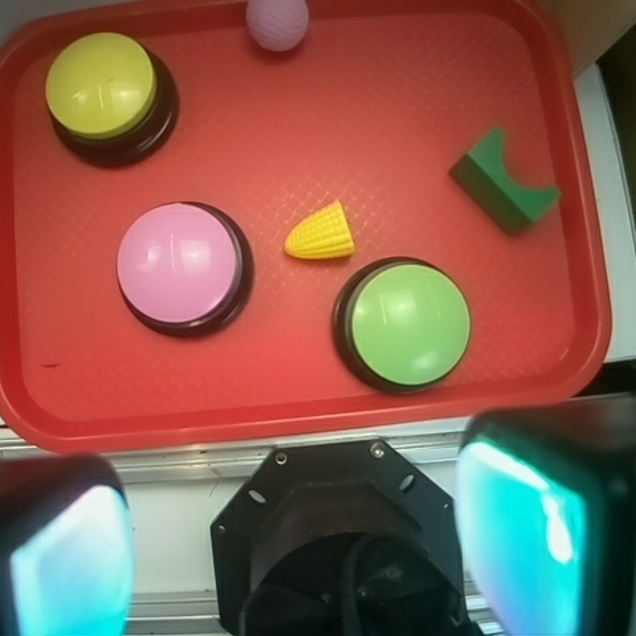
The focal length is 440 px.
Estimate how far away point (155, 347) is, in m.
0.288
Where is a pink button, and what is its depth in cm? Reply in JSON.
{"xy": [174, 265], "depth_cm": 26.4}
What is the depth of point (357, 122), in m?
0.303
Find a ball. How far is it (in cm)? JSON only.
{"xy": [276, 23], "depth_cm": 27.7}
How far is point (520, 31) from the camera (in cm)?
30.5
